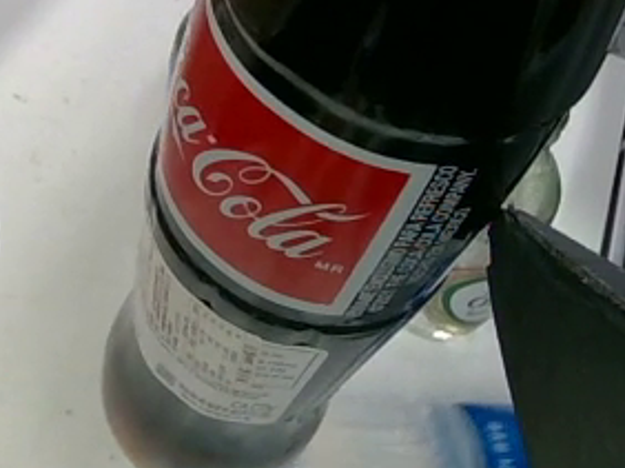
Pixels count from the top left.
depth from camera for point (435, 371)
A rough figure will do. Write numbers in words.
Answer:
Nineteen inches
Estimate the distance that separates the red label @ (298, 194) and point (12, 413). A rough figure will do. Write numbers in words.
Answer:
Fourteen inches
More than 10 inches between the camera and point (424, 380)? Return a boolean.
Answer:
True
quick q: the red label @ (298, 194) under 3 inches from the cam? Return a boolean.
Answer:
False
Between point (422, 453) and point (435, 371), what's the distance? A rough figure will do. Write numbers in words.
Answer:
Two inches
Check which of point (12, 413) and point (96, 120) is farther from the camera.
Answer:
Point (96, 120)
